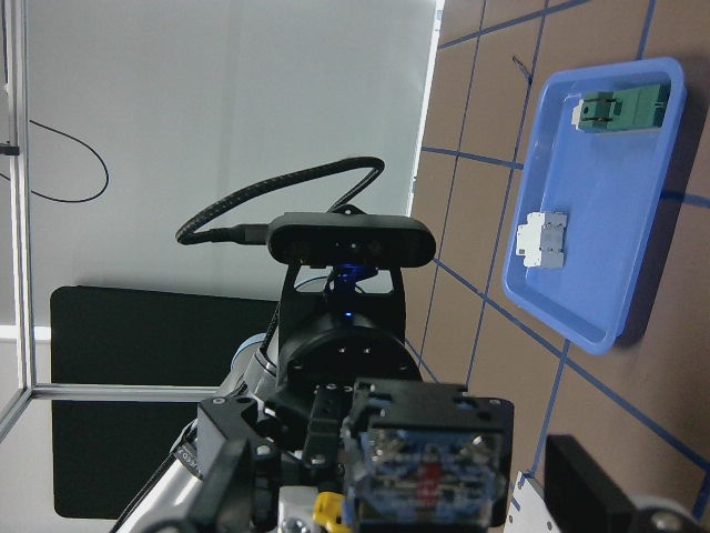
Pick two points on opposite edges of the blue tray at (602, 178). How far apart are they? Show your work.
Actual size: about 33.4 cm
Opposite edges: (551, 326), (622, 64)
Apparent size = sqrt((622 - 551)^2 + (326 - 64)^2) = 271 px
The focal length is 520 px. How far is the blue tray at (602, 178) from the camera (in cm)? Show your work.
Depth = focal length * actual size / apparent size = 520 * 33.4 / 271 = 64.1 cm
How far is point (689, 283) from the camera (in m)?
0.515
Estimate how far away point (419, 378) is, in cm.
25.8
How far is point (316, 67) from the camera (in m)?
2.032
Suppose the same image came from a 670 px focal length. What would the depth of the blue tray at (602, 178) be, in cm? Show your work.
Depth = focal length * actual size / apparent size = 670 * 33.4 / 271 = 82.6 cm
